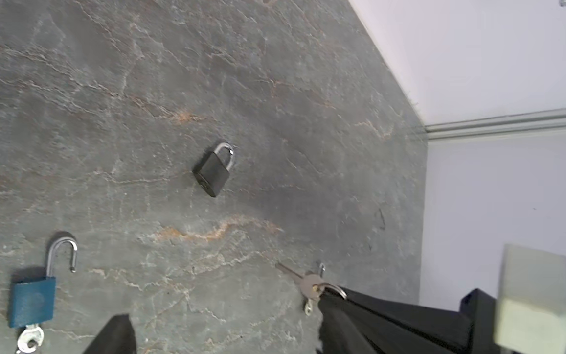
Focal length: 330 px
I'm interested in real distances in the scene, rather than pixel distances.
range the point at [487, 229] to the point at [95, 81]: 83cm
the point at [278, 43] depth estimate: 42cm
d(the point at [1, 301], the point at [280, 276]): 28cm
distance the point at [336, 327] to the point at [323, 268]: 40cm
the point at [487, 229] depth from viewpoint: 81cm
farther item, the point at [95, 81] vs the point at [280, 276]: the point at [280, 276]
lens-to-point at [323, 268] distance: 48cm
